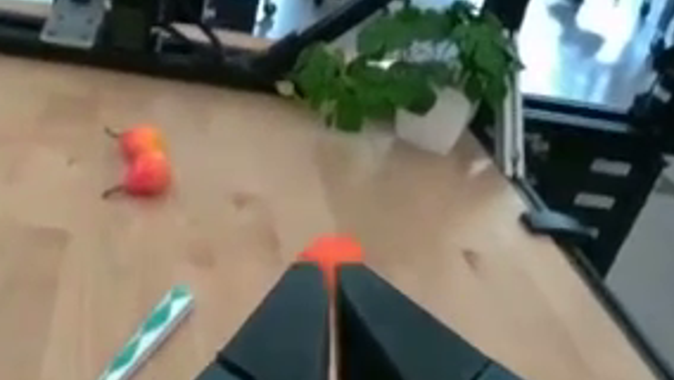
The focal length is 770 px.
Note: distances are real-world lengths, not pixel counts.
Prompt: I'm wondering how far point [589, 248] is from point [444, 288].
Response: 0.175 metres

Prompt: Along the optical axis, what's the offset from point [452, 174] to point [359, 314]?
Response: -0.611 metres

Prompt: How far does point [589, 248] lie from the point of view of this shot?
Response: 0.651 metres

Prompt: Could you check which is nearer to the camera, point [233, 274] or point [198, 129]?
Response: Point [233, 274]

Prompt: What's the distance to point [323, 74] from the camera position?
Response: 0.716 metres

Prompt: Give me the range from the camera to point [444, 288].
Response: 0.537 metres

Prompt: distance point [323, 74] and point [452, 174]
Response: 0.148 metres

